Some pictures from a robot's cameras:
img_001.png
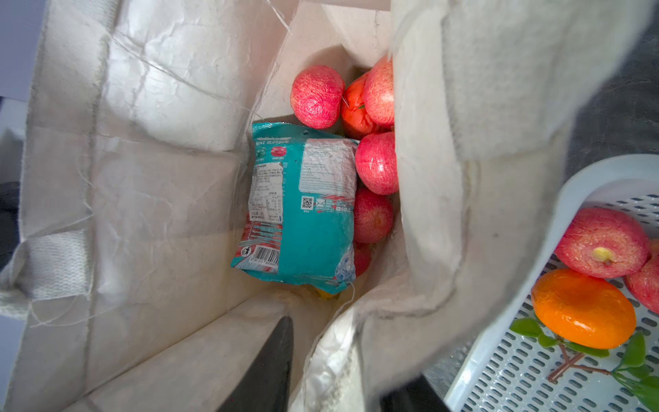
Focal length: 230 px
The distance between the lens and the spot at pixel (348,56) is 25.7 centimeters.
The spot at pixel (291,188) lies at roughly 23.0 centimeters from the camera.
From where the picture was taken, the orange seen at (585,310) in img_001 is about 19.1 centimeters away.
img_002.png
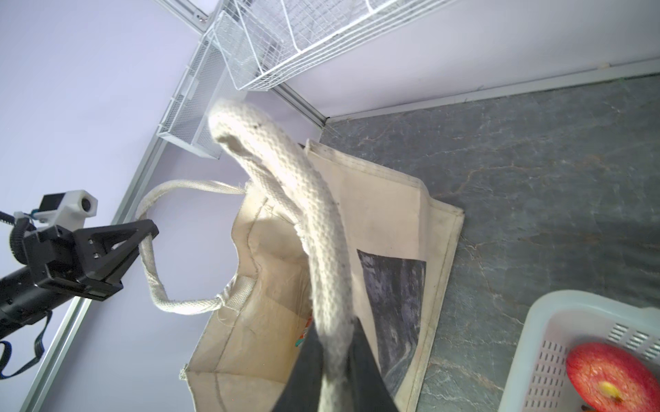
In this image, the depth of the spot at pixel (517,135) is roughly 37.0 centimeters.
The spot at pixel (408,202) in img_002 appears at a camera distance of 26.7 centimeters.
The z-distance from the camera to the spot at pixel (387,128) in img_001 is 23.5 centimeters.
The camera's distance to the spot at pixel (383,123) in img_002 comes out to 59.3 centimeters.
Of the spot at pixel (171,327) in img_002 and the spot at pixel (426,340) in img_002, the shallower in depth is the spot at pixel (426,340) in img_002.
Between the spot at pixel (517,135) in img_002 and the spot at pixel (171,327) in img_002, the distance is 88.6 centimeters.
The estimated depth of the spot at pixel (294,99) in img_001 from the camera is 22.9 centimeters.
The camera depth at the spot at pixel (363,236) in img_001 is 24.2 centimeters.
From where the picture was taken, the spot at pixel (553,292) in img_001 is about 20.9 centimeters away.
